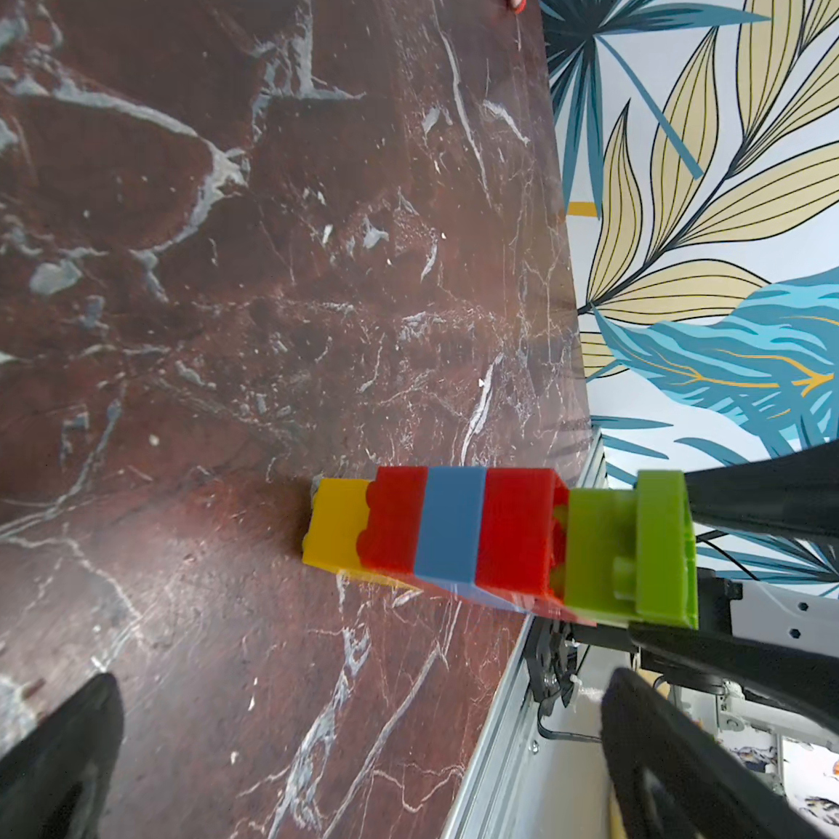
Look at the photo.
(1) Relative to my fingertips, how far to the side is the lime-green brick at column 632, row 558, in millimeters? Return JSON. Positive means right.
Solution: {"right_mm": 68}
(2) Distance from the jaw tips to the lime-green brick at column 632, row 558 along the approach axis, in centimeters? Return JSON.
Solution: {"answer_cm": 3.2}
